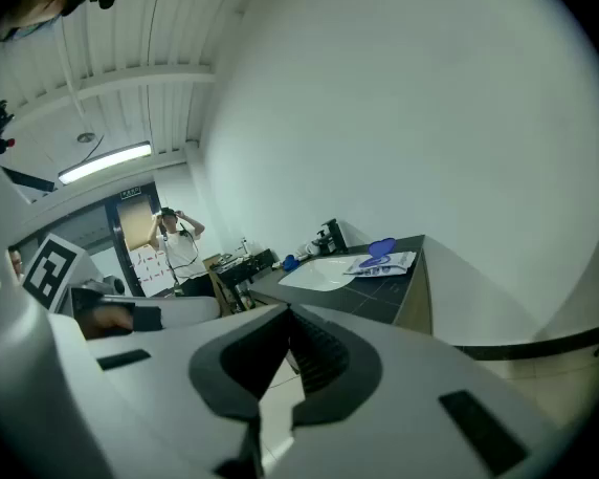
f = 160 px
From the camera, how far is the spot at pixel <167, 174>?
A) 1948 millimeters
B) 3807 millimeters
A)
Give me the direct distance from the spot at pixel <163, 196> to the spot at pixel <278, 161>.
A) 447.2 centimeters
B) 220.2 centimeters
B)
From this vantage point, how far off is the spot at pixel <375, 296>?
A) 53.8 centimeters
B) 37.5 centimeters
B)
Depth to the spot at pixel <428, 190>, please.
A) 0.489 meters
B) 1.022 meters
A)
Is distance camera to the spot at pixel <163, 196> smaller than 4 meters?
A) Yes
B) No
A)
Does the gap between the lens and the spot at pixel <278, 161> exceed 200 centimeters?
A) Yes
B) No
B)
